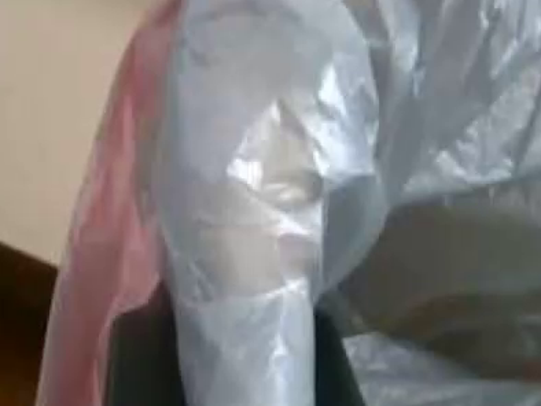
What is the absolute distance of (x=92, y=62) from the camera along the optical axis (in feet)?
1.081

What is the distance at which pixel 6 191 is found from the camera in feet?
1.126

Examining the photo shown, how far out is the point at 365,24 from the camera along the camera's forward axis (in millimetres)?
110

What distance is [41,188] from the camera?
346mm

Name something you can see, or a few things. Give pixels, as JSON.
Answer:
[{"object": "garbage bag", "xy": [246, 338]}]

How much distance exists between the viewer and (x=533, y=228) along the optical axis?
0.470ft

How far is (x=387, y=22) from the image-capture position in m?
0.111

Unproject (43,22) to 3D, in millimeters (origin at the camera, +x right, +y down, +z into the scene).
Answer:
(-110, -66, 319)

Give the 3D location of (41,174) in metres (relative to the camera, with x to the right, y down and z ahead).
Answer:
(-0.121, -0.012, 0.343)

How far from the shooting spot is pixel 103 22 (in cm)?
32.4

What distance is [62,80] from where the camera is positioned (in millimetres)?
329
